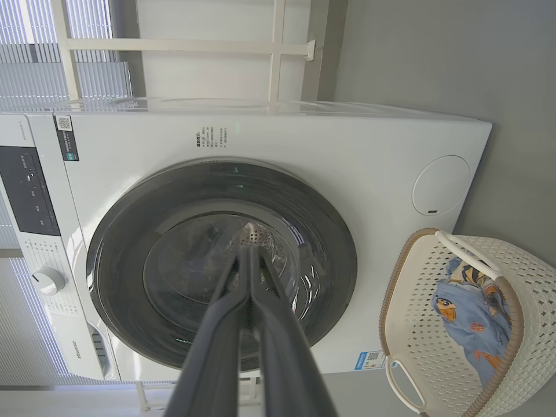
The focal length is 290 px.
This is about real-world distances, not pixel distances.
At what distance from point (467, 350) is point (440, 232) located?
0.218 meters

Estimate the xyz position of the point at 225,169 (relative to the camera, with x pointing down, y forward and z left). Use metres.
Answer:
(-0.051, 0.374, 0.069)

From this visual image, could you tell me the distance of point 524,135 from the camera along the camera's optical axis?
439mm

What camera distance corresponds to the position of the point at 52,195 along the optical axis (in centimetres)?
40.1

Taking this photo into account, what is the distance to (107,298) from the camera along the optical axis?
46.5 cm

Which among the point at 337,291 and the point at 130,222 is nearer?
the point at 130,222

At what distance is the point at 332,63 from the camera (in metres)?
1.045

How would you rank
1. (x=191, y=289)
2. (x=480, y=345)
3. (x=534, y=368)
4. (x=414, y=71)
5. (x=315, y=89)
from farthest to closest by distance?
(x=315, y=89) → (x=414, y=71) → (x=191, y=289) → (x=480, y=345) → (x=534, y=368)

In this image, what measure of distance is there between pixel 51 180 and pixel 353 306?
0.570m

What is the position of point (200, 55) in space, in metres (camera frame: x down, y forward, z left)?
(-0.578, 1.057, 0.292)

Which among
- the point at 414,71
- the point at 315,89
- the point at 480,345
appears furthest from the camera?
the point at 315,89

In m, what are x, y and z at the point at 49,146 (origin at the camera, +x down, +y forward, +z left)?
(-0.088, 0.367, 0.323)

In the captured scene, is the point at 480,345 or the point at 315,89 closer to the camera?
the point at 480,345

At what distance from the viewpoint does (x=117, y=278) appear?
17.99 inches

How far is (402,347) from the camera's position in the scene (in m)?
0.558

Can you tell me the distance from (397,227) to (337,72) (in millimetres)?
748

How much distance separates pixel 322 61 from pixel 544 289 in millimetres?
921

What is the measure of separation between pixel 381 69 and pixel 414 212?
47.6 centimetres

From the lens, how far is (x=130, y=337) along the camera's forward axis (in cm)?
50.8

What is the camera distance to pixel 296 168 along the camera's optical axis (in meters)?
0.431

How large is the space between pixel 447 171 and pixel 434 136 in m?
0.068

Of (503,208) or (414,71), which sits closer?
(503,208)

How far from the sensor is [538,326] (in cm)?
33.6
